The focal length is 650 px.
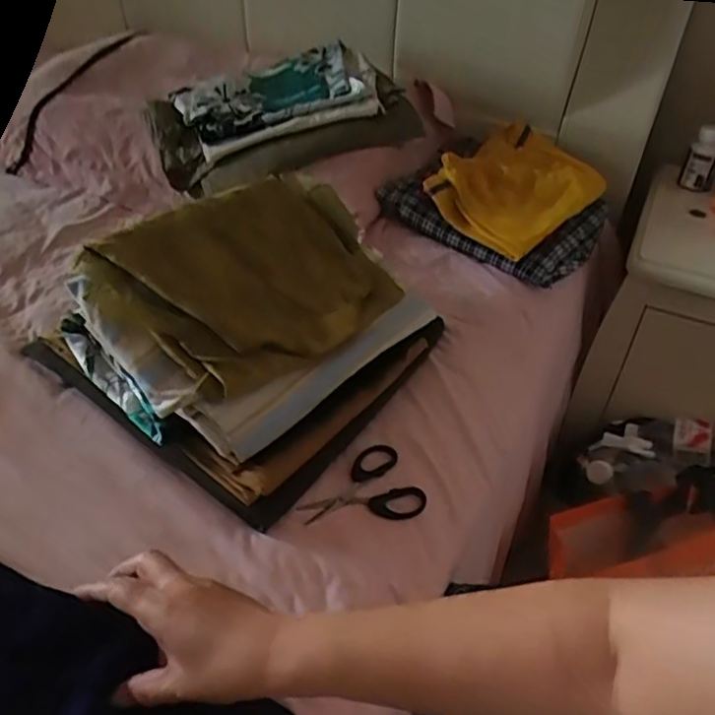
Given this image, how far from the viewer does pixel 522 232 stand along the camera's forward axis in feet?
3.056

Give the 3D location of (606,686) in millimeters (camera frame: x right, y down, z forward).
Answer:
(122, 161, 317)

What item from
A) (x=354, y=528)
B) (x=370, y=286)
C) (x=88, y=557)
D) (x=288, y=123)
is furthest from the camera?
(x=288, y=123)

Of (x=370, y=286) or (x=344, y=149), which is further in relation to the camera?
(x=344, y=149)

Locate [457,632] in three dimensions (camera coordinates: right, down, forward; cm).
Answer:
(5.3, 14.6, 34.4)

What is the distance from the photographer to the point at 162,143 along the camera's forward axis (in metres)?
0.793

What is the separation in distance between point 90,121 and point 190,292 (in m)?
0.433

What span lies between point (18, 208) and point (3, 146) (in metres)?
0.112

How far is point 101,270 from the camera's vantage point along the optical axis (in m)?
0.501

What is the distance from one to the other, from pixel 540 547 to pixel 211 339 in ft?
2.232

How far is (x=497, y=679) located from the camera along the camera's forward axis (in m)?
0.337

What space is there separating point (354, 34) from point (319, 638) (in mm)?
901

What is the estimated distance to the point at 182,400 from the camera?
491 mm

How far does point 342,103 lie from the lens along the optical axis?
797mm

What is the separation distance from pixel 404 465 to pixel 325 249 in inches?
8.23

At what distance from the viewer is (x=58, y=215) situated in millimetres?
753

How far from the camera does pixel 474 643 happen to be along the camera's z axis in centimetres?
34.1

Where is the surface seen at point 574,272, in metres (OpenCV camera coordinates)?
(0.282, -0.111, 0.840)

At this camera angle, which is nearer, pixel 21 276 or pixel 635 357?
pixel 21 276

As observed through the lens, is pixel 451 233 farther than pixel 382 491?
Yes

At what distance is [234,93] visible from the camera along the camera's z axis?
79.3 centimetres

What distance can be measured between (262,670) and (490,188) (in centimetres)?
71.9

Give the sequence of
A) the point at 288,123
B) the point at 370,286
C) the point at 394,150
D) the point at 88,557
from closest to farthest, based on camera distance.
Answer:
the point at 88,557 → the point at 370,286 → the point at 288,123 → the point at 394,150
